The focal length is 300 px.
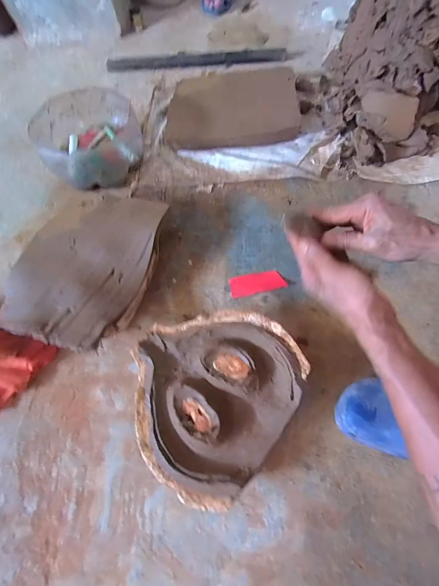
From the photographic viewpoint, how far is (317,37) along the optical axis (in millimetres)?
885

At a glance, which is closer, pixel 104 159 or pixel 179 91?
pixel 104 159

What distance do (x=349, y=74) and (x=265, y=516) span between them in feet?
3.288

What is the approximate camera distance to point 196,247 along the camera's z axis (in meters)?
0.643

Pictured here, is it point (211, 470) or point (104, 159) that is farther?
point (104, 159)

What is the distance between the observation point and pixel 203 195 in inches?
27.63

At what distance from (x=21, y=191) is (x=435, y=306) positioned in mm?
984

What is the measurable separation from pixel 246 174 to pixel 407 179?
0.364 m

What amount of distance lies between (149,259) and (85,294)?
0.438 feet

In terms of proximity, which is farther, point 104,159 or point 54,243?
point 104,159

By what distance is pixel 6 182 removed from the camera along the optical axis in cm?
78.9

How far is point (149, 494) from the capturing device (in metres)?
0.451

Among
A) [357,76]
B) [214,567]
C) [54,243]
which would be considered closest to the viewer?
[214,567]

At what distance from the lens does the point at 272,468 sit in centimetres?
45.6

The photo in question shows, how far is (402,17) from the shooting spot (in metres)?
0.600

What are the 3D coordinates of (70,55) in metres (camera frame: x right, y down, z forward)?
(-0.501, -0.796, 0.991)

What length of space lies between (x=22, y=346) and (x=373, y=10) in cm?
103.4

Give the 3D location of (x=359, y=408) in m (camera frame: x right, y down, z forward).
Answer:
(0.208, 0.171, 0.440)

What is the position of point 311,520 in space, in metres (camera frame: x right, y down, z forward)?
(0.133, 0.329, 0.428)

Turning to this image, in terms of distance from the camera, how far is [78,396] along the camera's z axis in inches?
20.61

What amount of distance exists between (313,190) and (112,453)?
664 mm

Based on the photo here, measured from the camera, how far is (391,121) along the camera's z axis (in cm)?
64.2

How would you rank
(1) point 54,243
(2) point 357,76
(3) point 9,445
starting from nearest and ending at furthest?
(3) point 9,445
(1) point 54,243
(2) point 357,76
